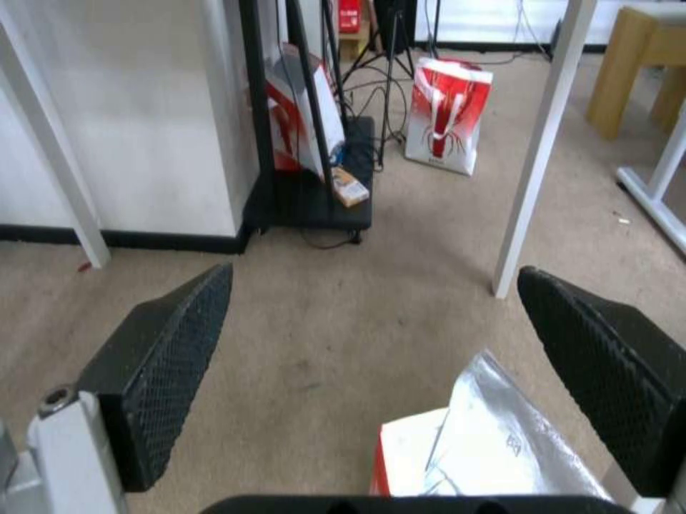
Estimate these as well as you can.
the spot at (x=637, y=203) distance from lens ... 50.7 inches
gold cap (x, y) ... not in this picture
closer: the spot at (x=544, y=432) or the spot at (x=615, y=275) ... the spot at (x=544, y=432)
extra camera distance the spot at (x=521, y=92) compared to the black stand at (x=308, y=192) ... 35.8 inches
